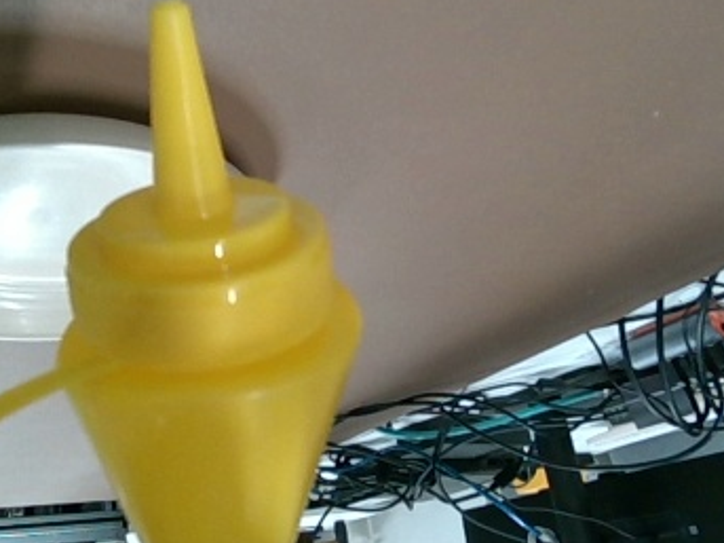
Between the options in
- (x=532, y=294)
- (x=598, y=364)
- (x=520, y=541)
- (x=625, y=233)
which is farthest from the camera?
(x=520, y=541)

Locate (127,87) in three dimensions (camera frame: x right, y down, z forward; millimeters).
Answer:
(-84, -66, 289)

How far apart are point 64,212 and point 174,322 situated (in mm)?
279

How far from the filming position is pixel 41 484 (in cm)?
98.5

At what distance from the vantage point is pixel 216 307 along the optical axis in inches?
4.04

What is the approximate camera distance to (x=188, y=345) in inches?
4.03

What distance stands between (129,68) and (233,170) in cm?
8.3

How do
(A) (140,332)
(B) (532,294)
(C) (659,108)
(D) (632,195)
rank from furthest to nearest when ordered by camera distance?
(B) (532,294)
(D) (632,195)
(C) (659,108)
(A) (140,332)

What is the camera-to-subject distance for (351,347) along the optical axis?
12.0 centimetres

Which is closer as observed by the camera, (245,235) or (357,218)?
(245,235)

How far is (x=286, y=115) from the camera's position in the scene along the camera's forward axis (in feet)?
1.078

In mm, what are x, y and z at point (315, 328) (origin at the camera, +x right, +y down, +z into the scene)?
(-7, 8, 115)

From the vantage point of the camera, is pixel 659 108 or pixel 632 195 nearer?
pixel 659 108

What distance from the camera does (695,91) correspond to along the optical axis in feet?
1.222

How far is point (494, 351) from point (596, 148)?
374 millimetres

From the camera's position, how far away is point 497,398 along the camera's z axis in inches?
33.68

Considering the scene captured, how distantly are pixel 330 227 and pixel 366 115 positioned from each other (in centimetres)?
10.6

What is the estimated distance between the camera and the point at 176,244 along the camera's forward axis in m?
0.102

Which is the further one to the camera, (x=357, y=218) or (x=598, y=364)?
(x=598, y=364)

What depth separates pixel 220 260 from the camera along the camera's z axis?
10.5 centimetres

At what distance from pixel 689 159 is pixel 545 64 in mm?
145

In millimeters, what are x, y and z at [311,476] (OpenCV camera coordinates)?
(-8, 30, 121)
